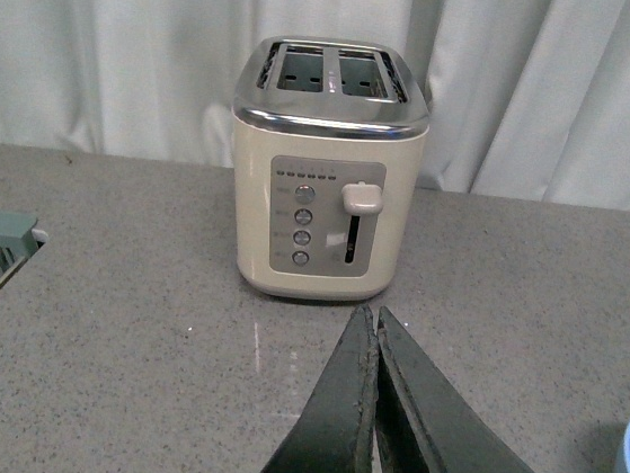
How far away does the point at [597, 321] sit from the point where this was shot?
436 millimeters

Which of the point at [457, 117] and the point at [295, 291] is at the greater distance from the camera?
The point at [457, 117]

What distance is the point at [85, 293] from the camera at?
419 millimeters

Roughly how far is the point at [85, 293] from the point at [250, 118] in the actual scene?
237 millimeters

